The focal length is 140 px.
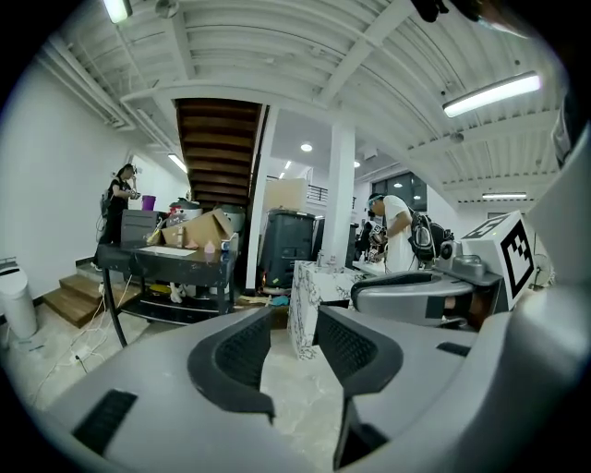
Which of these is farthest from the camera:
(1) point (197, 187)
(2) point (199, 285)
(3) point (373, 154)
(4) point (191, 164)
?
(3) point (373, 154)

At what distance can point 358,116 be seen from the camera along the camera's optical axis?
158.3 centimetres

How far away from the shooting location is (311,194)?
246.69 inches

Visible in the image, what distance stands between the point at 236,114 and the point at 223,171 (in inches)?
44.06

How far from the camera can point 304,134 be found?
450.2 cm

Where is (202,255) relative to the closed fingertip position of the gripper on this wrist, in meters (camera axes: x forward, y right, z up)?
(0.742, -0.654, -0.073)

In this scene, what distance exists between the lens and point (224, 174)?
259.4 cm

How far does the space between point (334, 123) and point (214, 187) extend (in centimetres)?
273.0

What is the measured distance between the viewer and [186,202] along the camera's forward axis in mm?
1879

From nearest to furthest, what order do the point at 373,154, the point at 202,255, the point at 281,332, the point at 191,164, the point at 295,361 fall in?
the point at 202,255 < the point at 295,361 < the point at 281,332 < the point at 191,164 < the point at 373,154

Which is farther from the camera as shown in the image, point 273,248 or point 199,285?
point 273,248

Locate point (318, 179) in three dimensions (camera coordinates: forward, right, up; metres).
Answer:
(6.596, 1.078, 2.865)

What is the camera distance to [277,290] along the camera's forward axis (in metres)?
1.552

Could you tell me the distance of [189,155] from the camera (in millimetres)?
1968

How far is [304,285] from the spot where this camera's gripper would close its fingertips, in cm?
106.1

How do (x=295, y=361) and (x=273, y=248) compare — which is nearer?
(x=295, y=361)

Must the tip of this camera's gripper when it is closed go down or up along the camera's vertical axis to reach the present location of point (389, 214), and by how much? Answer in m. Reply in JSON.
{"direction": "up", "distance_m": 0.191}

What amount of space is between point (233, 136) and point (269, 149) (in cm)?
111.8

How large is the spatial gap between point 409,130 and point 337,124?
4.310 feet

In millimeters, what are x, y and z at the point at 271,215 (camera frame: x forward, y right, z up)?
(1666, -309, 261)

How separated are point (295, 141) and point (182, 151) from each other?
13.981ft

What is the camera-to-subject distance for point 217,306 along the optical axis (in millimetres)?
1084

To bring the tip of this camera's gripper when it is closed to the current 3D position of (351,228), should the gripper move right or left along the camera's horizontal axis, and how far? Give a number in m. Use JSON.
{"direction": "right", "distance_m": 0.723}

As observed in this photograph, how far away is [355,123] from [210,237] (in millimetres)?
2330

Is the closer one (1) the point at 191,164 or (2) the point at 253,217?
(2) the point at 253,217

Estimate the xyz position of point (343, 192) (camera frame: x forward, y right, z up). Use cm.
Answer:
(150.8, 54.4, 51.1)

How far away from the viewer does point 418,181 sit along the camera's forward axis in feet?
16.293
